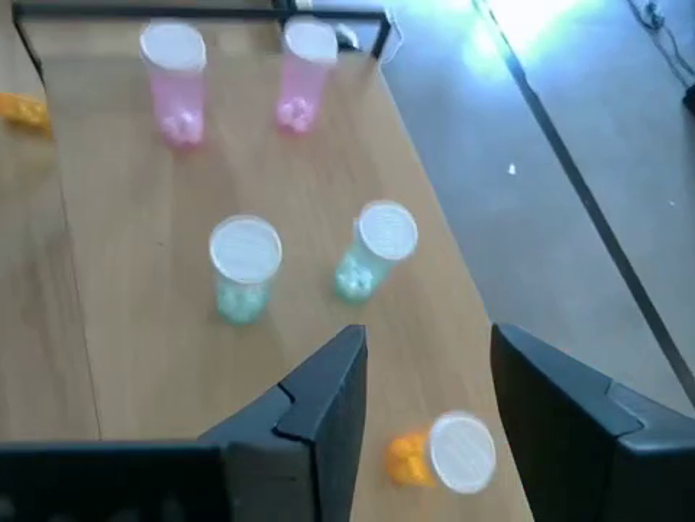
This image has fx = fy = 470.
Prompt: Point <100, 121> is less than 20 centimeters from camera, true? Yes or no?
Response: No

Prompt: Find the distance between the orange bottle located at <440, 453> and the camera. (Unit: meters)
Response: 0.166 meters

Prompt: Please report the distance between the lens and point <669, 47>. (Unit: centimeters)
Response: 235.5 centimeters

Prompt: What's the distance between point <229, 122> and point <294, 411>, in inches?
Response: 9.3 inches

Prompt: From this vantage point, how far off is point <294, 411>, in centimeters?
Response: 6.5 centimeters

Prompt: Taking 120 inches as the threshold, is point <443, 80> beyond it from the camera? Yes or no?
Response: No

